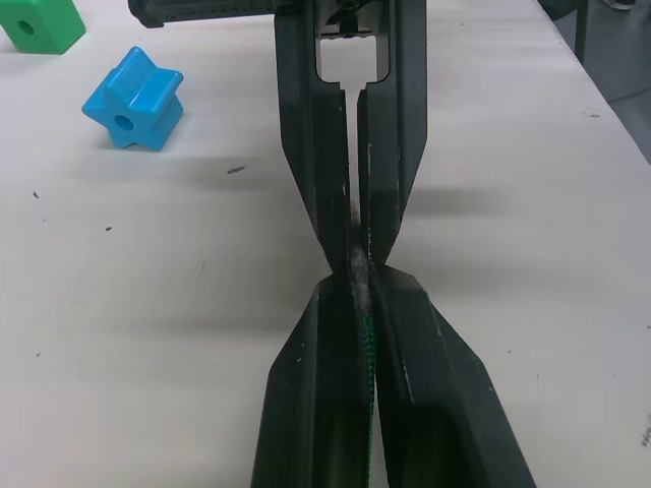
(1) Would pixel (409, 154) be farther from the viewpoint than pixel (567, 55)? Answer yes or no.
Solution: No
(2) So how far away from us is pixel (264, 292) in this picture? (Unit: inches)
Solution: About 4.8 in
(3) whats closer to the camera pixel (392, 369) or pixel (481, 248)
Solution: Pixel (392, 369)
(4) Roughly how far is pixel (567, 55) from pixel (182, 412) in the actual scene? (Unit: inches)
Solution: About 9.6 in
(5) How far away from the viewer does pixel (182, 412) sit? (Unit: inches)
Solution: About 4.0 in
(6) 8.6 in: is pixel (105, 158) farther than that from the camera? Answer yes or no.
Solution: No
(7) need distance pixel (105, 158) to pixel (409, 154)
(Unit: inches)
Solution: About 5.3 in
